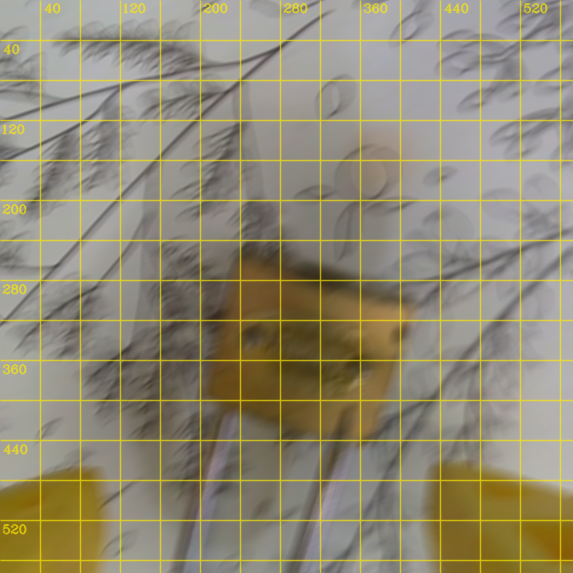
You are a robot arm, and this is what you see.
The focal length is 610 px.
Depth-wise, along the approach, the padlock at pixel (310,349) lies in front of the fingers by 12 mm.
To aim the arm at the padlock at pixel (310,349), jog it 8 mm right and 19 mm up.
